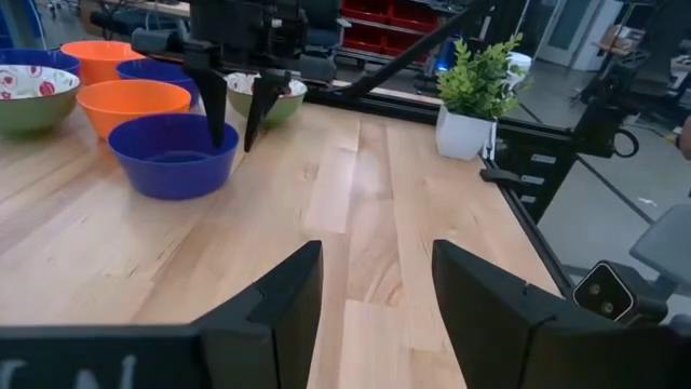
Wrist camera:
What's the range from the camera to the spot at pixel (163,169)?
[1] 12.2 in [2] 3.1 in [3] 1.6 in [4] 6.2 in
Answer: 1
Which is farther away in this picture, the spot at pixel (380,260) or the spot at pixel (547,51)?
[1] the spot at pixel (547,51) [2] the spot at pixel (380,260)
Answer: 1
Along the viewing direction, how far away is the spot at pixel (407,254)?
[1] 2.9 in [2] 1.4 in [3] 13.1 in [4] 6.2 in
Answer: 3
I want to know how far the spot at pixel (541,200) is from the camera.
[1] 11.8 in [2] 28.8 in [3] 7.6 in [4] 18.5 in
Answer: 2
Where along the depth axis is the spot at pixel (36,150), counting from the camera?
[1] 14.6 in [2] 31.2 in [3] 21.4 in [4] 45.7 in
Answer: 1
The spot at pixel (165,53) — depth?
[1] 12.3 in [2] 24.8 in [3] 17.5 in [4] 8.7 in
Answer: 1
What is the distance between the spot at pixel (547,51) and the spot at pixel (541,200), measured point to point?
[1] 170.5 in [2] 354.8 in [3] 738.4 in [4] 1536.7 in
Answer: 1
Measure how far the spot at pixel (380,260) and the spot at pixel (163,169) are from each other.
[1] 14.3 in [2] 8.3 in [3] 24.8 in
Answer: 2
